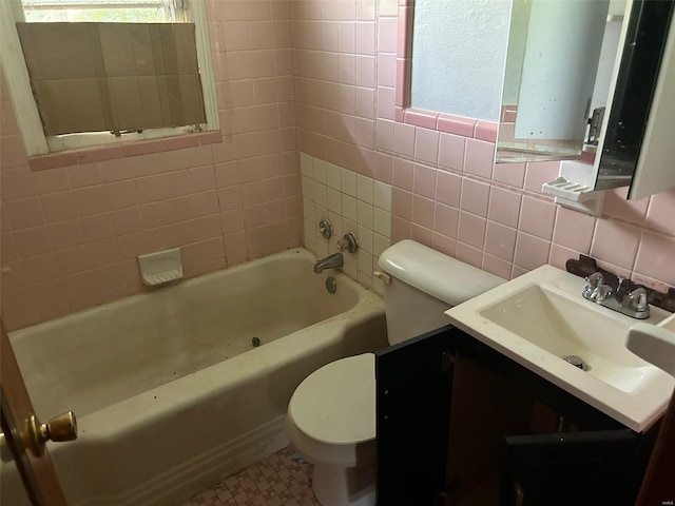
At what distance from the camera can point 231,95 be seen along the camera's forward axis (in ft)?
6.88

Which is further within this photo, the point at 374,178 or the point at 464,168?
the point at 374,178

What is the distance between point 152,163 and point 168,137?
12 cm

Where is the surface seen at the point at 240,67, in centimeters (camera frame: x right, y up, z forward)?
(-39, 75, 208)

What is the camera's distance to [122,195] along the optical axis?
6.49 feet

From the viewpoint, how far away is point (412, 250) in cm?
169

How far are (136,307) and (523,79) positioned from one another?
1689mm

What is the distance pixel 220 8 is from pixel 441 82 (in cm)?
95

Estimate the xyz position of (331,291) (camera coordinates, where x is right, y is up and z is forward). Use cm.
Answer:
(-3, -17, 226)

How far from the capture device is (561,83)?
1.13m

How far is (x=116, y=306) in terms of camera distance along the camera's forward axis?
2.09 m

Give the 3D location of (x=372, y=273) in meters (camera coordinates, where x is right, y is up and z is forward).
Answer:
(0.14, -0.08, 2.08)

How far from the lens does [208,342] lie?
2324 mm

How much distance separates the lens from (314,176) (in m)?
2.28

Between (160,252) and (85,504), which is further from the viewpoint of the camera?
(160,252)

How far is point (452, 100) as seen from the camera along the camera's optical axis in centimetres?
154

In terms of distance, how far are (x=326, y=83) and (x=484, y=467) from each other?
148 centimetres

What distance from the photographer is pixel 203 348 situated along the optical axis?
2311mm

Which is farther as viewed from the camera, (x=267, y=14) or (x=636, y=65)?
(x=267, y=14)

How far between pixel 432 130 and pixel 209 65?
96cm

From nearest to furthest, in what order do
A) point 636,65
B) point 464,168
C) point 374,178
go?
1. point 636,65
2. point 464,168
3. point 374,178

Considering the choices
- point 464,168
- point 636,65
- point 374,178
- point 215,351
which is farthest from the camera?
point 215,351

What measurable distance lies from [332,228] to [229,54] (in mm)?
818
